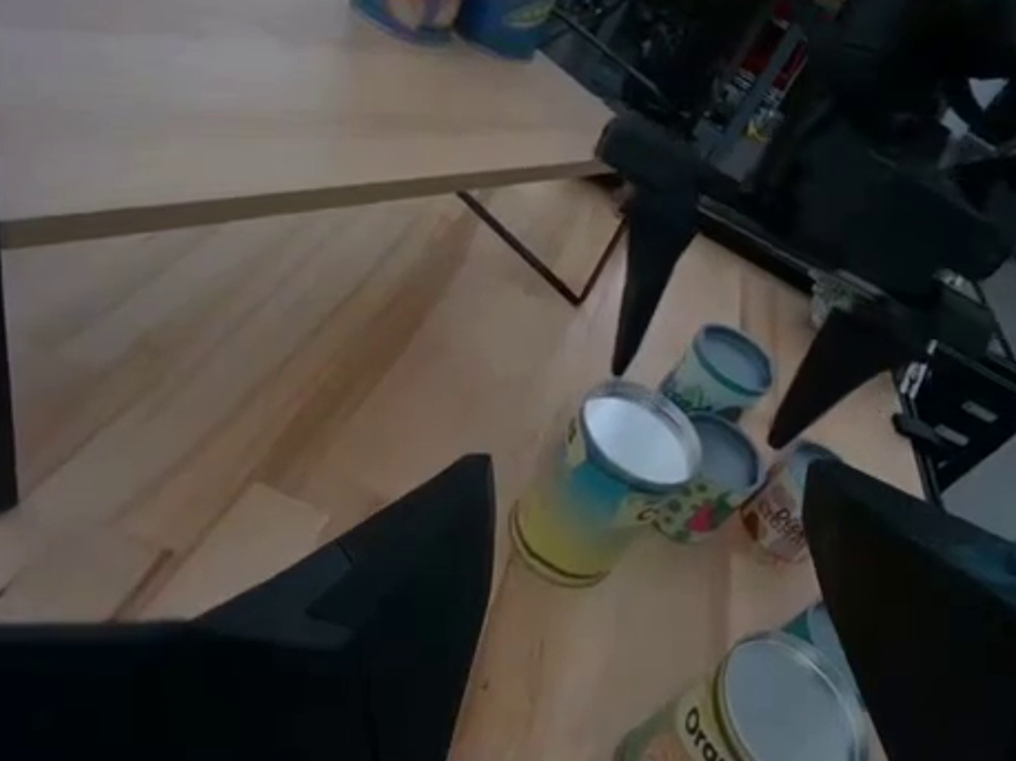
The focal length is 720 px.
[request] Estimate how far from the lens the silver-topped can @ (691, 513) is. Give it in inches.
[reply] 17
[request] gripper aperture needed for the smaller blue-grey topped can @ (719, 378)? Give it in inches.
[reply] 2
[request] How far would I have to move to get from the silver-topped can @ (691, 513) to the smaller blue-grey topped can @ (719, 378) in a straight line? Give it in inches.
[reply] 3
